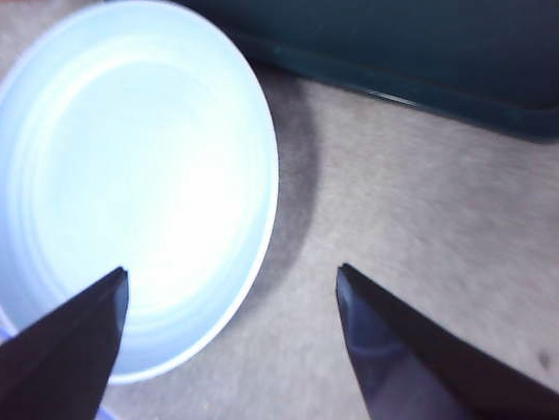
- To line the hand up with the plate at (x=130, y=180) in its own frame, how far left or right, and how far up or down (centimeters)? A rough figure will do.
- 6 cm left and 3 cm down
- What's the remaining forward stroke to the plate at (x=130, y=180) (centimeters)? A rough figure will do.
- 15 cm
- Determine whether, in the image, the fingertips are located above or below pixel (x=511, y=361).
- above
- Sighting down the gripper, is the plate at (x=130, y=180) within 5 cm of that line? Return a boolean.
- false
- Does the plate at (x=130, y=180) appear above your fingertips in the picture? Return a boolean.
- true
